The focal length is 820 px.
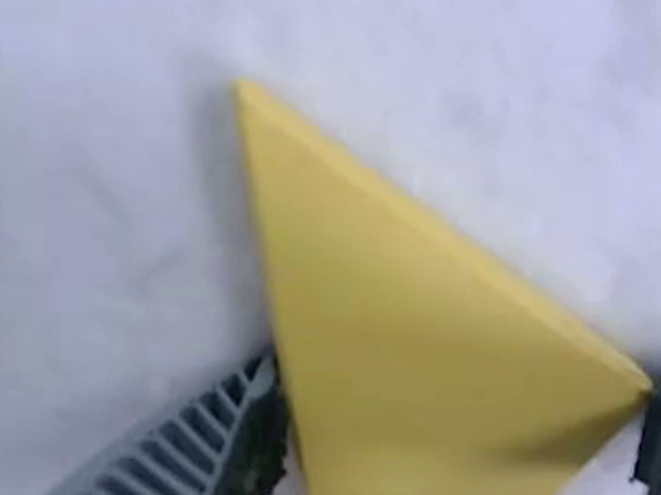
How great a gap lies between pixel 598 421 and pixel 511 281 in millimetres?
24

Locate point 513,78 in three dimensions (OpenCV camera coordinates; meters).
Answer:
(0.023, -0.021, 0.101)

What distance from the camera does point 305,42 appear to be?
0.325 ft

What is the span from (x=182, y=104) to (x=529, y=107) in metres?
0.04

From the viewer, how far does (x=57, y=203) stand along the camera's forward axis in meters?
0.11

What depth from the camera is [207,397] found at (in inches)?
4.42

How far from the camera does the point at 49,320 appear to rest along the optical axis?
11.6 cm

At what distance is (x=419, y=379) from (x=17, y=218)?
5.9 cm

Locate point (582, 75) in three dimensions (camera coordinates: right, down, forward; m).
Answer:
(0.031, -0.021, 0.100)

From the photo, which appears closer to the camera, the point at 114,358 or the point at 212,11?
the point at 212,11

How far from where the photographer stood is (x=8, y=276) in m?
0.11

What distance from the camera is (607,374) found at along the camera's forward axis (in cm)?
11.4

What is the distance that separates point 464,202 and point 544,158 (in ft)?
0.04

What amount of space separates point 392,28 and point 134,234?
4.4cm

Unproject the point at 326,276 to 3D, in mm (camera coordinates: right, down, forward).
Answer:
(0, 4, 110)

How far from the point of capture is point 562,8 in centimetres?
9.7

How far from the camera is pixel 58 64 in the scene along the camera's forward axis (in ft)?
0.33

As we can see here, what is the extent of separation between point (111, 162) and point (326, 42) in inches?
1.26

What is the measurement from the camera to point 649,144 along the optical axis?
104 millimetres
